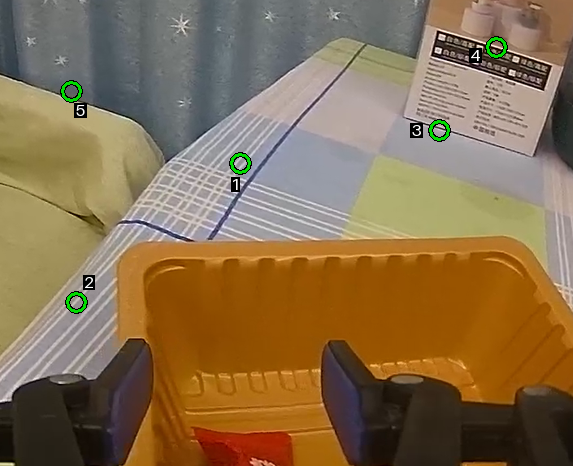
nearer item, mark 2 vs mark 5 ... mark 2
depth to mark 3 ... 55.4 cm
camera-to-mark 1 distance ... 45.5 cm
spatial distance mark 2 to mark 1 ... 17.9 cm
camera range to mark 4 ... 50.0 cm
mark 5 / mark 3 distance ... 71.9 cm
